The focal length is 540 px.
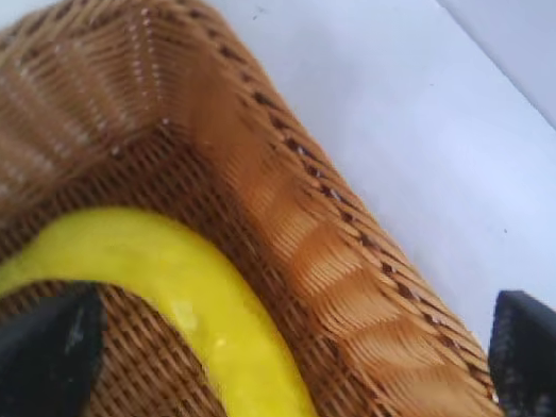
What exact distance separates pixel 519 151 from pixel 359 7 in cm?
12.4

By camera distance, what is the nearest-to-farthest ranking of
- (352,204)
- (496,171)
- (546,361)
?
(546,361), (352,204), (496,171)

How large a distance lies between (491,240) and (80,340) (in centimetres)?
24.1

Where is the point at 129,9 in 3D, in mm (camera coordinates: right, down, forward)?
(-57, -77, 210)

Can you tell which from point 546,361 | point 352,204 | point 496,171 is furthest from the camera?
point 496,171

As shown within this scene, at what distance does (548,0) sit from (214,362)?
245 mm

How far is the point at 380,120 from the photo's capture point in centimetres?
30.0

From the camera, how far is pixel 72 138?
0.248m

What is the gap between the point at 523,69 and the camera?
315 mm

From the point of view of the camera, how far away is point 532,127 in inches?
12.33

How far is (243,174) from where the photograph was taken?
24.8 centimetres

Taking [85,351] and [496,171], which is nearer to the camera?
[85,351]

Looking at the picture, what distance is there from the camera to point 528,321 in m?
0.104

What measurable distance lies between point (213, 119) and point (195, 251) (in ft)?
0.192

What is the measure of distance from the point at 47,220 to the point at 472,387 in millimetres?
195

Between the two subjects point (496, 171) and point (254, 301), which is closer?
point (254, 301)

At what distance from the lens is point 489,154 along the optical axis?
306 mm

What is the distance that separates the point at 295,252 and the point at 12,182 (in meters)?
0.126

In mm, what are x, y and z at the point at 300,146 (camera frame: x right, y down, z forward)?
(9, -24, 207)

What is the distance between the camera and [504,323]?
115mm

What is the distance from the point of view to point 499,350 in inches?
4.64

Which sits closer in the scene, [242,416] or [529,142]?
[242,416]

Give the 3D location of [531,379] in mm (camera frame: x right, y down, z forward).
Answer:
(48, 32, 104)
